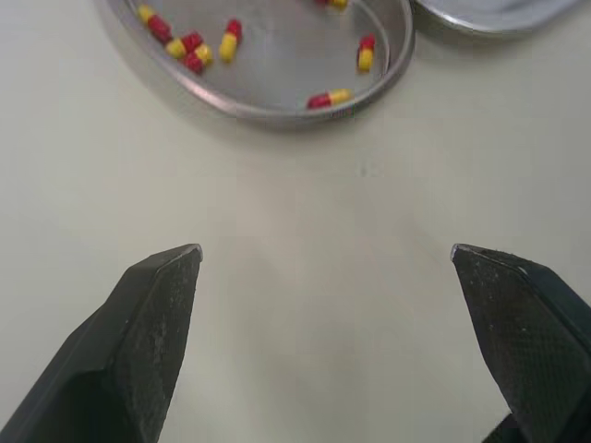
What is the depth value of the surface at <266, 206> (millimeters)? 169 mm.
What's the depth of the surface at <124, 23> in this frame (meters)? Around 0.167 m.
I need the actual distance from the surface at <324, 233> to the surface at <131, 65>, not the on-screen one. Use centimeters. Around 12.8 cm, point to point.
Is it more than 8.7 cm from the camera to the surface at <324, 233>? yes
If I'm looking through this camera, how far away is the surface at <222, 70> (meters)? 0.186 m from the camera.
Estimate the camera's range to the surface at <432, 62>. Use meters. Estimated at 0.191 m.
